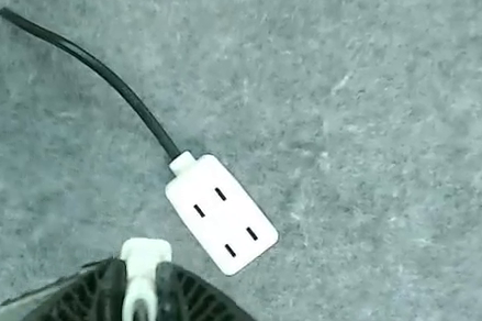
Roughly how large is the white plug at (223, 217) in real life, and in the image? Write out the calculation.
Physical size ≈ 5.6 cm
Opposite edges: (177, 158), (255, 258)
Size in the image = √((255 − 177)² + (258 − 158)²) = 127 px
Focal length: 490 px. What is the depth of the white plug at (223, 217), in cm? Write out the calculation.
Distance from the camera = focal length × physical size ÷ size in the image = 490 × 5.6 ÷ 127 = 21.6 cm
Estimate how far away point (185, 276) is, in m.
0.123
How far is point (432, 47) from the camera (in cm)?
21.6
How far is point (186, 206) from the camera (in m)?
0.217
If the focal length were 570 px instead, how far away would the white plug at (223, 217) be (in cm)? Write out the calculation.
Distance from the camera = focal length × physical size ÷ size in the image = 570 × 5.6 ÷ 127 = 25.1 cm
